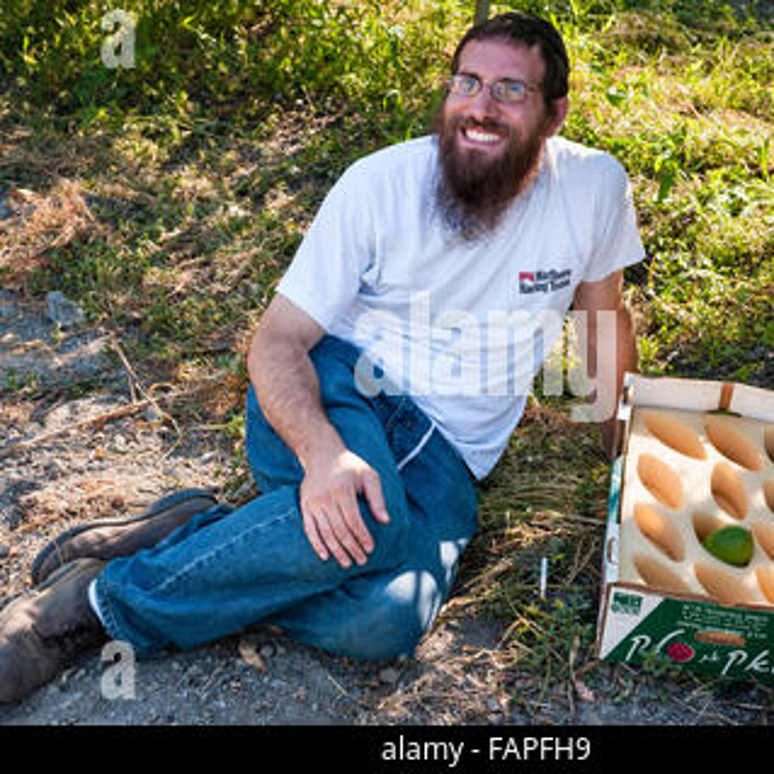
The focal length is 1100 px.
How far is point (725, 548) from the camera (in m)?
2.289
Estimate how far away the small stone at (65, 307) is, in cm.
343.6
